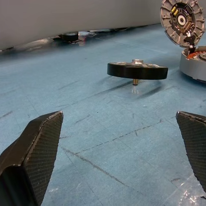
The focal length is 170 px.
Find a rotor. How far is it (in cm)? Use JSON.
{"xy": [137, 70], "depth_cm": 20.5}
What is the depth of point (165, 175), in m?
0.122
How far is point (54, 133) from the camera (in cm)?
9.3
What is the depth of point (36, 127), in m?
0.078
